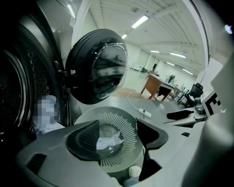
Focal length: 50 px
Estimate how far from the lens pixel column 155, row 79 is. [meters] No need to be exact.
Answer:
0.99
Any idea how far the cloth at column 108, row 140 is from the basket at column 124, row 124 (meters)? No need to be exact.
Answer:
0.18
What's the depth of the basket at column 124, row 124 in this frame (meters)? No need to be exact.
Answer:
0.38
